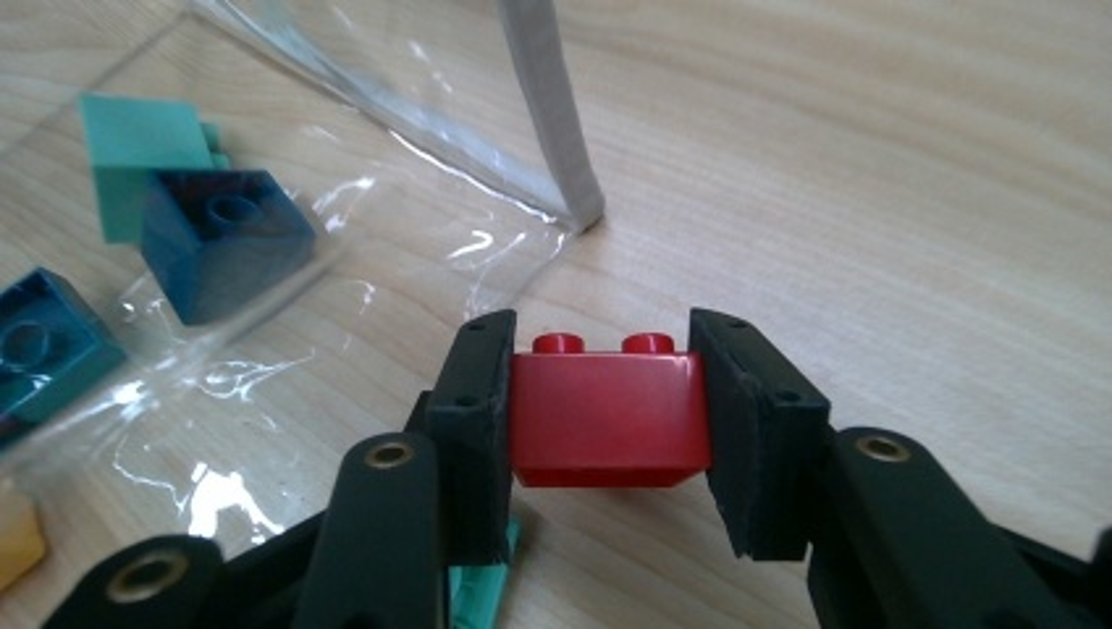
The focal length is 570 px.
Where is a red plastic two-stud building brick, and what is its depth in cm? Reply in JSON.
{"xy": [607, 407], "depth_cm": 8.7}
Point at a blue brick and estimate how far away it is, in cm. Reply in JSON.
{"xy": [229, 234], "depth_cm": 14.6}
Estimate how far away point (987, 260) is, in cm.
13.9
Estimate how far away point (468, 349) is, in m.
0.087
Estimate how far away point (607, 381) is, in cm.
8.8
